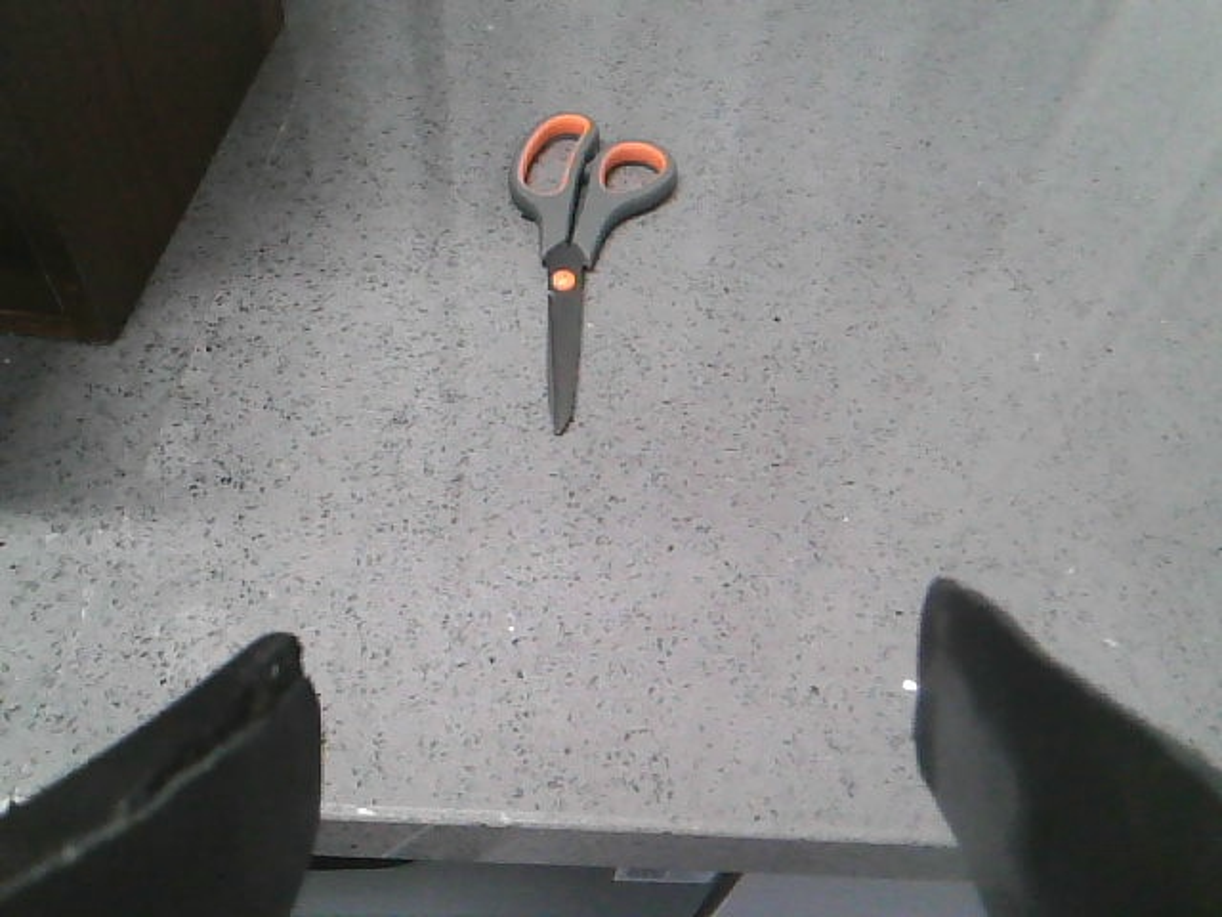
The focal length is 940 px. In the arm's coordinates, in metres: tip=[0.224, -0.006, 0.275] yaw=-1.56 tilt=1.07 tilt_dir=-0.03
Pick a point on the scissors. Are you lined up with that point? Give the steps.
Scissors: pixel (575, 214)
Going straight down, the gripper lands: below the image
Offset right in the image ~ -0.007 m
Offset up in the image ~ 0.312 m
Image right, in the arm's axes = (cos(yaw), sin(yaw)) = (cos(-1.56), sin(-1.56)) = (0.011, -1.000)
Image up, in the arm's axes = (-sin(yaw), cos(yaw)) = (1.000, 0.011)
Move = offset right * image right + offset up * image up = -0.007 * (0.011, -1.000) + 0.312 * (1.000, 0.011) = (0.312, 0.010) m
Goal = tip + move = (0.224, -0.006) + (0.312, 0.010) = (0.536, 0.004) m
Length of the move = sqrt(0.312**2 + 0.010**2) = 0.312 m
Lined up (within 0.02 m)? 0.312 >= 0.02, so no
